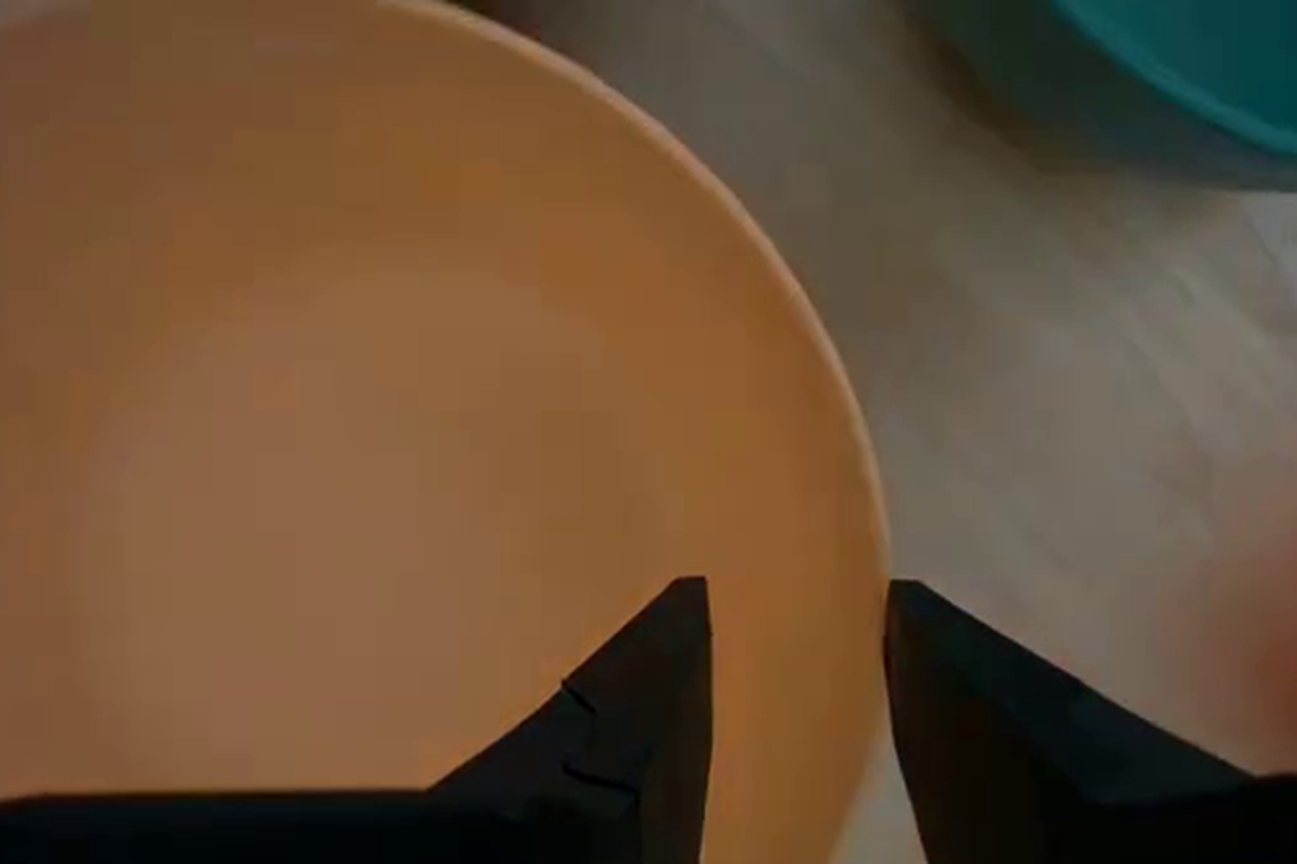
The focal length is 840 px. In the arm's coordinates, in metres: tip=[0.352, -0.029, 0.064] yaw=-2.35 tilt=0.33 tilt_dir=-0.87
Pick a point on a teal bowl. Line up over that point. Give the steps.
Teal bowl: at (1264, 93)
Spot straight below the gripper: (772, 576)
Error right in the picture ≈ 0.107 m
Error up in the picture ≈ 0.096 m
Picture right, in the arm's axes = (cos(yaw), sin(yaw)) = (cos(-2.35), sin(-2.35)) = (-0.703, -0.711)
Picture up, in the arm's axes = (-sin(yaw), cos(yaw)) = (0.711, -0.703)
Move = error right * picture right + error up * picture up = 0.107 * (-0.703, -0.711) + 0.096 * (0.711, -0.703) = (-0.007, -0.144) m
Target = tip + move = (0.352, -0.029) + (-0.007, -0.144) = (0.345, -0.173) m
Length of the move = sqrt((-0.007)^2 + (-0.144)^2) = 0.144 m
Already lined up (within 0.02 m)? 0.144 >= 0.02, so no
